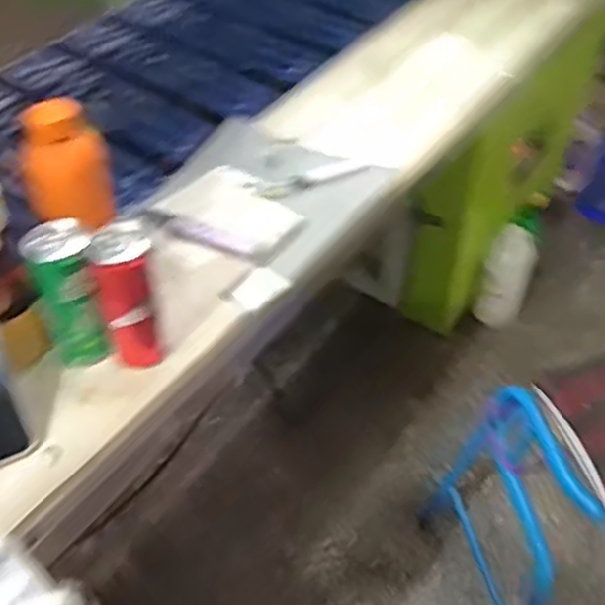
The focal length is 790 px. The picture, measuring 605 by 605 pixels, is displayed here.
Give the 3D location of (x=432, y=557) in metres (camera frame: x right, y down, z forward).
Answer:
(0.228, 0.447, 1.420)

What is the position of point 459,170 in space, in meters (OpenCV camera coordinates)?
(0.307, -0.261, 1.548)

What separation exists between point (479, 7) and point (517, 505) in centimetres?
82.4

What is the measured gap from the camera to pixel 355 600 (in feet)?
4.50

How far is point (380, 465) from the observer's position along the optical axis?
1.48 metres

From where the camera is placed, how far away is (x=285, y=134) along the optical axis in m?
1.07

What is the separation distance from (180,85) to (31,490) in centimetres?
80.6

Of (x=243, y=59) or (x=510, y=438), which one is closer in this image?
(x=510, y=438)

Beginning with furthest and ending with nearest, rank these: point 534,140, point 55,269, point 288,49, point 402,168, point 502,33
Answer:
point 534,140 → point 288,49 → point 502,33 → point 402,168 → point 55,269

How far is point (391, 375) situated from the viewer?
176.7 centimetres

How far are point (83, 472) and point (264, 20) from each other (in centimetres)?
104.0

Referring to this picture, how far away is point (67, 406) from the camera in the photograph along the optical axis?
2.477ft

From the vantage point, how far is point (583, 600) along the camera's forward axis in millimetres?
1344

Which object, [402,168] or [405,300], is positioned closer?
[402,168]

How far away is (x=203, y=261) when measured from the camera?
0.89 meters

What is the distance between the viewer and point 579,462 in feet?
3.19

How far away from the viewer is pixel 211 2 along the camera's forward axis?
1.47 metres

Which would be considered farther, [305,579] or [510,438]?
[305,579]

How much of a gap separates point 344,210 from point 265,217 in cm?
9.8

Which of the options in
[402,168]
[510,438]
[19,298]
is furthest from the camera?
[510,438]

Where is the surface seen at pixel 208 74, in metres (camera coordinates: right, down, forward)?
(-0.161, -0.388, 1.314)

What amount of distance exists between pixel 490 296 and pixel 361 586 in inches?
26.58

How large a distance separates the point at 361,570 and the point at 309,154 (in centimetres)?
76.5
